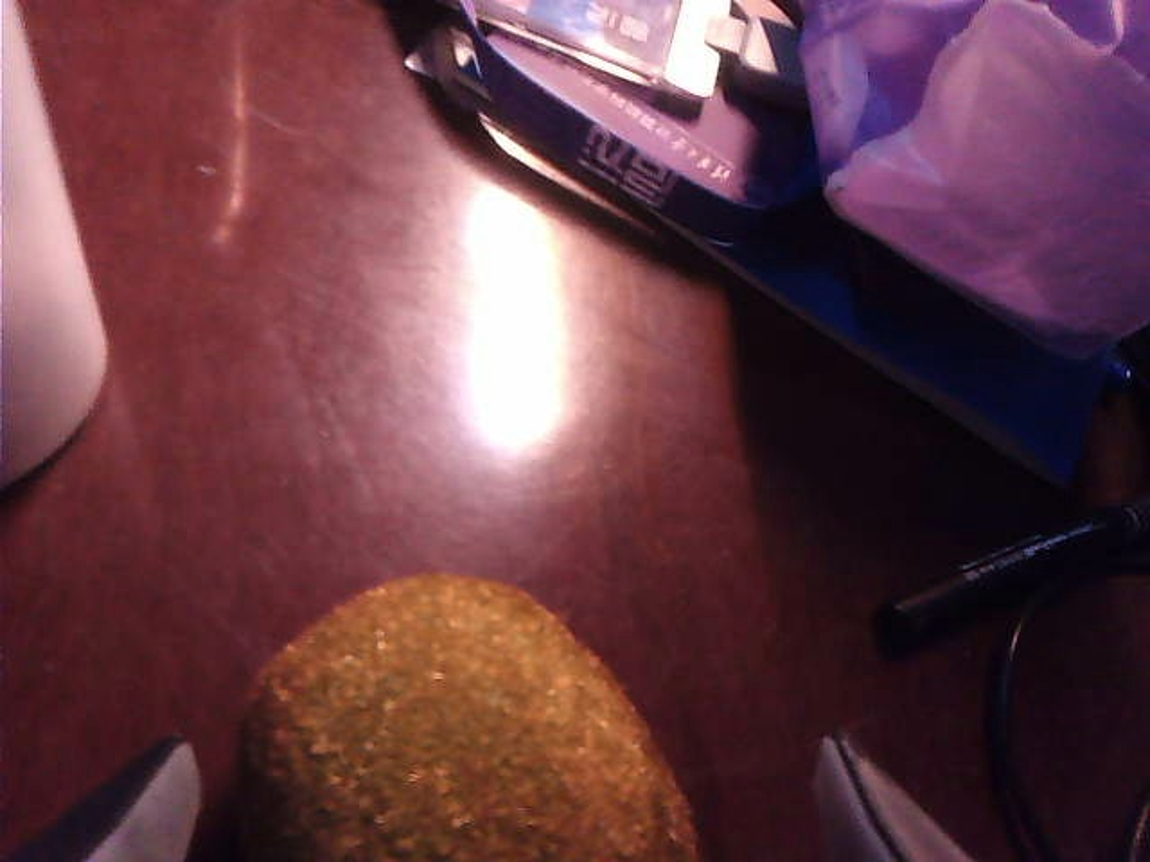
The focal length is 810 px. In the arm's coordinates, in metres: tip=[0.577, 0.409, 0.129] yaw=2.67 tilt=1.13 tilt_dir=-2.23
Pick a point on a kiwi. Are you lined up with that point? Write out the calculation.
Kiwi: pixel (459, 730)
Going straight down, the gripper lands at: (487, 758)
Error right in the image: about -0.004 m
Error up in the image: about 0.004 m
Image right, in the arm's axes = (cos(yaw), sin(yaw)) = (cos(2.67), sin(2.67)) = (-0.891, 0.454)
Image up, in the arm's axes = (-sin(yaw), cos(yaw)) = (-0.454, -0.891)
Move = error right * image right + error up * image up = -0.004 * (-0.891, 0.454) + 0.004 * (-0.454, -0.891) = (0.002, -0.005) m
Goal = tip + move = (0.577, 0.409) + (0.002, -0.005) = (0.579, 0.404) m
Distance to move = sqrt(0.002^2 + (-0.005)^2) = 0.005 m
Lined up (within 0.02 m)? 0.005 < 0.02, so yes
